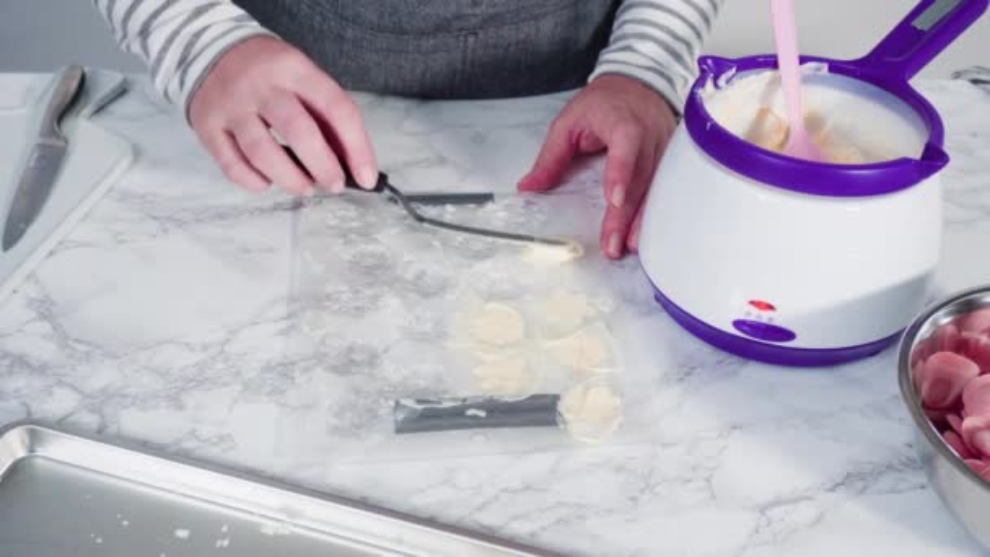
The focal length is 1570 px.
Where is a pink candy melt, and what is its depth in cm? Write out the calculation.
Location: (945, 378)
Edges: (924, 403), (964, 357)
Apparent span = √((964 - 924)² + (403 - 357)²) = 61 px
Physical span ≈ 2.8 cm
Distance from the camera = focal length · physical span / apparent span = 1570 · 2.8 / 61 = 72.1 cm
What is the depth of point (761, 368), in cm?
77.8
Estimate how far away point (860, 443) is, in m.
0.744
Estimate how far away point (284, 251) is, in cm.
83.9
